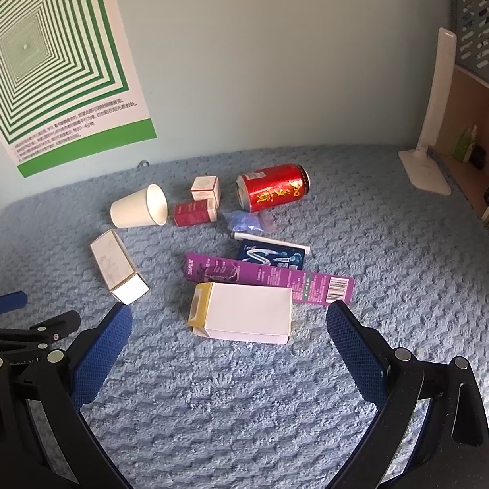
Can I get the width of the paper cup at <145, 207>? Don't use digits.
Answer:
six centimetres
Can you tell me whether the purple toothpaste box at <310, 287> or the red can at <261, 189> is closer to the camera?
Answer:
the purple toothpaste box
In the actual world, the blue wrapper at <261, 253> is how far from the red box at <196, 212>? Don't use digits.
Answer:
thirteen centimetres
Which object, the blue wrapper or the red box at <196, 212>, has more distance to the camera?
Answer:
the red box
